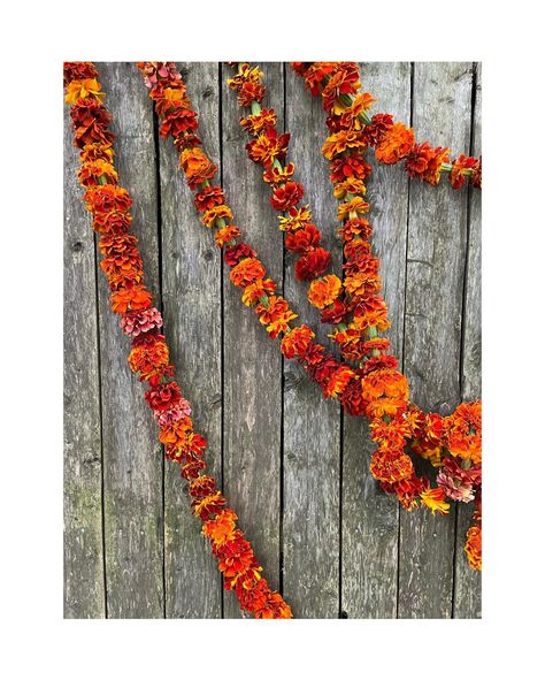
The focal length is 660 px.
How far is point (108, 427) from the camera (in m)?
0.96
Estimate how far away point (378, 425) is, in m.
0.89
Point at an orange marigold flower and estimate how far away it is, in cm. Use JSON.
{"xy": [465, 432], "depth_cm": 89.7}
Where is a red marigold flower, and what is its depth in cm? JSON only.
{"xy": [107, 199], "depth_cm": 90.5}
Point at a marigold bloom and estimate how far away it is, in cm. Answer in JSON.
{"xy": [474, 548], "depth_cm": 92.4}
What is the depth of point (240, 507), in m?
0.96
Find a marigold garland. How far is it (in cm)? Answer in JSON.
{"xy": [147, 329], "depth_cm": 91.2}
